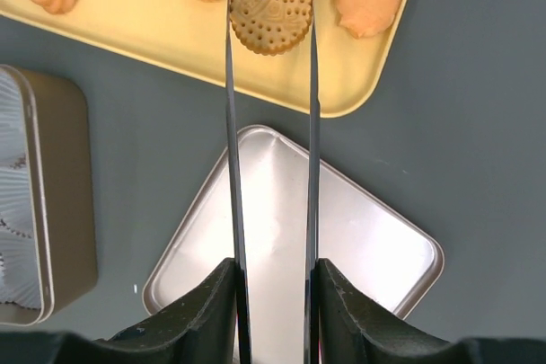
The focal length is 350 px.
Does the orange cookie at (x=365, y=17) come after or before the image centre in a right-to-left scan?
Before.
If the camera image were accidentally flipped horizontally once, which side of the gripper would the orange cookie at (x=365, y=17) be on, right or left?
Left.
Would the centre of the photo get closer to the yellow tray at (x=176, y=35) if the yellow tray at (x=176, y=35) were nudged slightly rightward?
Yes.
